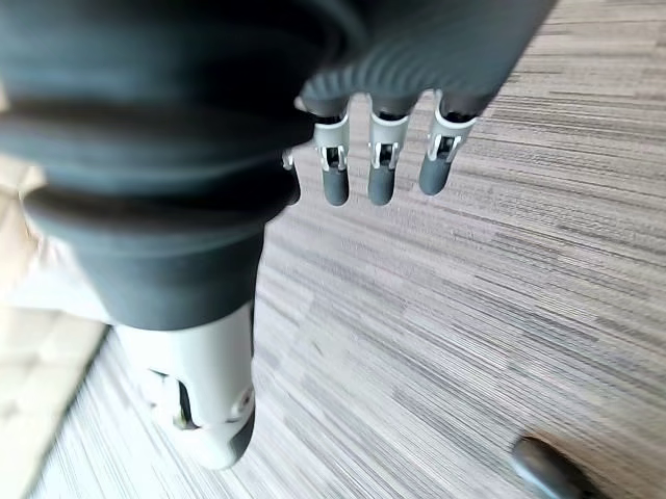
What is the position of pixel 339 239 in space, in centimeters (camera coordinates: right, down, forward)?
(5.5, -6.4, 81.1)

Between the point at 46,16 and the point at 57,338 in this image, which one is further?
the point at 57,338

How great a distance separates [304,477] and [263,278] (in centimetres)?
48.4

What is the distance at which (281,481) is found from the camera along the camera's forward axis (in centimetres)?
73.2

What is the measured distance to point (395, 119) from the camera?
0.14 m

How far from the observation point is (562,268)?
54.7 cm

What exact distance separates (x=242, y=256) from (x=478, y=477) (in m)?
0.66

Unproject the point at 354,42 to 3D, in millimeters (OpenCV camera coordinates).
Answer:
(8, -48, 71)

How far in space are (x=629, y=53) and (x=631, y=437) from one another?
630mm

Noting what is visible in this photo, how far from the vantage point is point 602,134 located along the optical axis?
562 mm

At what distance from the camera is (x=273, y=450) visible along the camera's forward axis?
0.77 meters

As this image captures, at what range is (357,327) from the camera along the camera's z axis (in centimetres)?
72.1

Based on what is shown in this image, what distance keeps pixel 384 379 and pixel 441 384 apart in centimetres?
11.0

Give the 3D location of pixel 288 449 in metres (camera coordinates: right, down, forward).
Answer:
(-0.065, 0.418, 0.744)

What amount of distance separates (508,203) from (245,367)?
0.68 meters

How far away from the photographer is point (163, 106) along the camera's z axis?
46 mm

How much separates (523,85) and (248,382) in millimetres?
812

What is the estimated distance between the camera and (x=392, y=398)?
64.0cm

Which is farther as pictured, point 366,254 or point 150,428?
point 150,428

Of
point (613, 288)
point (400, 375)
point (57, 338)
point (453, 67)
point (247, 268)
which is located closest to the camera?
point (247, 268)

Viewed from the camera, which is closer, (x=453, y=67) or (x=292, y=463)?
(x=453, y=67)

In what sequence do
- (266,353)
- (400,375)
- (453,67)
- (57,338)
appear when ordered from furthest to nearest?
1. (57,338)
2. (266,353)
3. (400,375)
4. (453,67)

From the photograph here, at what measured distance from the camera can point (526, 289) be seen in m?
0.57
